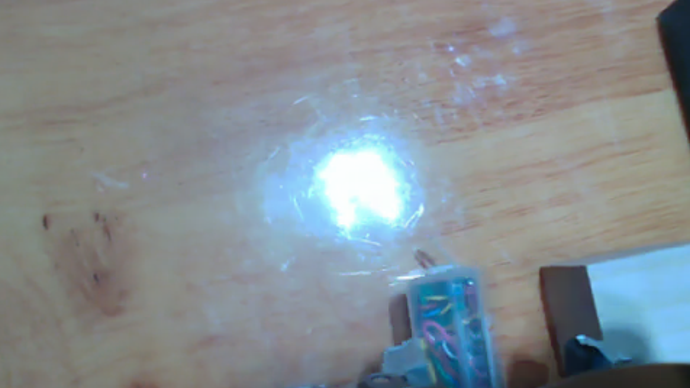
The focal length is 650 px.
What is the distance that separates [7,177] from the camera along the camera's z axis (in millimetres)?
287

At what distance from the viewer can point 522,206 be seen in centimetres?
28.6

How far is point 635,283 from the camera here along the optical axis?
227 mm

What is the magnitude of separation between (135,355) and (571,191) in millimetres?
200

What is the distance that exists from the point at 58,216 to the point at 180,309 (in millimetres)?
65

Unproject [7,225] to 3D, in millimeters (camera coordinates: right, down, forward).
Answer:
(-141, 13, 285)

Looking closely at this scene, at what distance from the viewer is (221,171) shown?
11.29 inches

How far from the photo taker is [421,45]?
0.961 feet

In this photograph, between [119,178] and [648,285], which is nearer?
[648,285]

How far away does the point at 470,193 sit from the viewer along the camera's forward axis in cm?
28.6

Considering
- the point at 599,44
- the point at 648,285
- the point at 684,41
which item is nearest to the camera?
the point at 648,285

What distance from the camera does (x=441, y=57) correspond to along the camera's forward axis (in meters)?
0.293

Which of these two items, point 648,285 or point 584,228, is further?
point 584,228

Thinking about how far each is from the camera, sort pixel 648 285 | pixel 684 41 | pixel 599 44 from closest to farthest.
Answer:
1. pixel 648 285
2. pixel 684 41
3. pixel 599 44

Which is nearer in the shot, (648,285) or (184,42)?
(648,285)

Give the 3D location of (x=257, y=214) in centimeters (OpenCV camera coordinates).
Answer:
(-3.8, 0.9, 28.5)

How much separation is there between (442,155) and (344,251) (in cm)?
6.0

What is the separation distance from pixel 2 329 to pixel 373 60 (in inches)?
7.62

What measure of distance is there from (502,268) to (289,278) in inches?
3.65

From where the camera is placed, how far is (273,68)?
292 mm

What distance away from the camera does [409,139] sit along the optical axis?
0.946ft

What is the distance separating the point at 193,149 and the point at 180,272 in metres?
0.053

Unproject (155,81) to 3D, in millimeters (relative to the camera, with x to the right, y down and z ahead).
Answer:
(-82, -48, 291)
